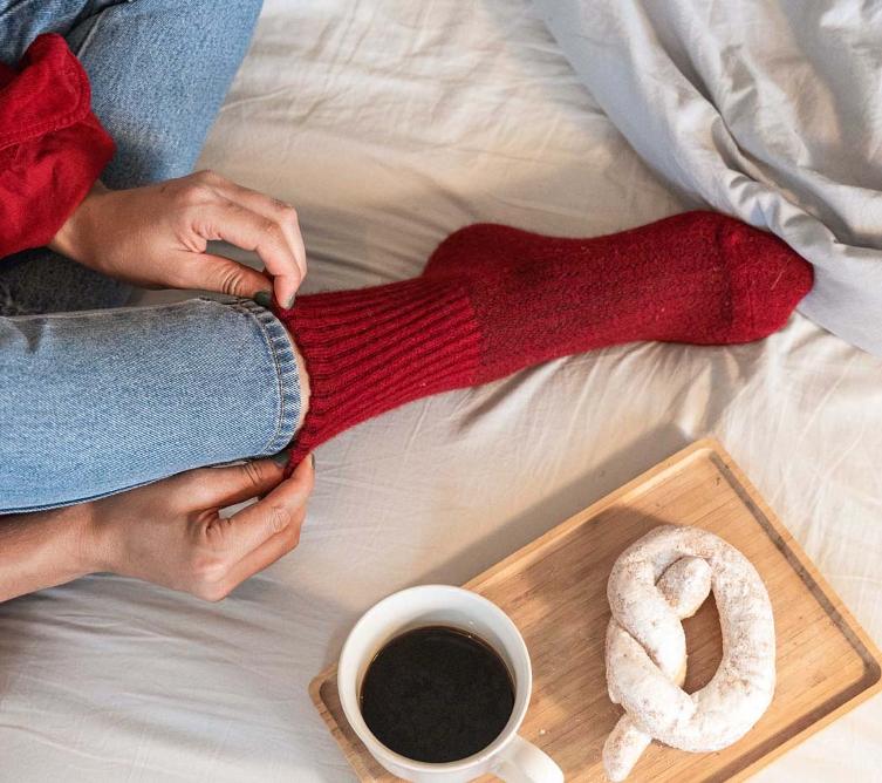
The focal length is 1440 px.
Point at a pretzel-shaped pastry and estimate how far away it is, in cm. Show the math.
Pixel: (662, 645)
Edges: (674, 746), (695, 528)
Apparent size = √((695 − 674)² + (746 − 528)²) = 219 px
Real size ≈ 11.5 cm
Depth = focal length × real size / apparent size = 1440 × 11.5 / 219 = 75.6 cm
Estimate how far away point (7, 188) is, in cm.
78.5
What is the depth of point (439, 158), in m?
0.941
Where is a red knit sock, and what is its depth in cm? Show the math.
Pixel: (537, 311)
Edges: (307, 358), (808, 264)
Apparent size = √((808 − 307)² + (358 − 264)²) = 510 px
Real size ≈ 30.4 cm
Depth = focal length × real size / apparent size = 1440 × 30.4 / 510 = 85.8 cm
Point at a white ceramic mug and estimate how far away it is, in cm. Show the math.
Pixel: (469, 620)
Edges: (380, 601), (530, 782)
Apparent size = √((530 − 380)² + (782 − 601)²) = 235 px
Real size ≈ 11.9 cm
Depth = focal length × real size / apparent size = 1440 × 11.9 / 235 = 72.9 cm
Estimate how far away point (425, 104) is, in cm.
95.5
